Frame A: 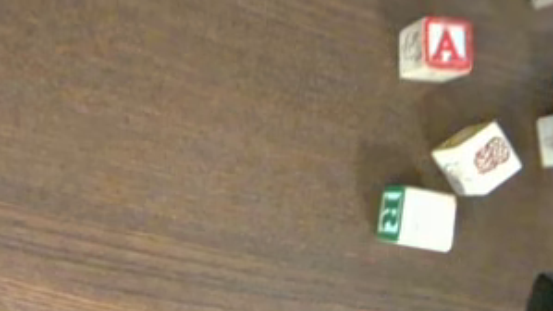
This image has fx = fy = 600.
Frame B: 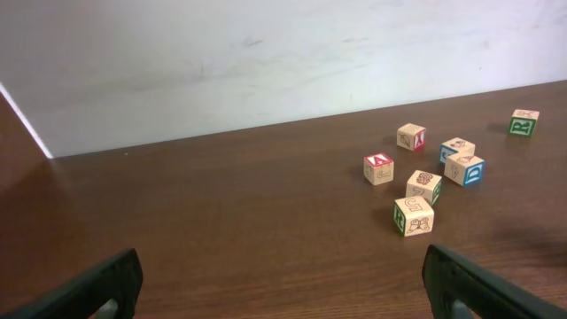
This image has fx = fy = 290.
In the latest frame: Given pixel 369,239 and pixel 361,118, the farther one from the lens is pixel 361,118.
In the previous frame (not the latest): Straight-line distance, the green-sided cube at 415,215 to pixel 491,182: 0.051 meters.
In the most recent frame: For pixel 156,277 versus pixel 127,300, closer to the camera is pixel 127,300.
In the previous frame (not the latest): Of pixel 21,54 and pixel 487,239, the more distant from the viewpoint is pixel 487,239.
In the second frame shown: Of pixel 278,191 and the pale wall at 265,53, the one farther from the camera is the pale wall at 265,53.
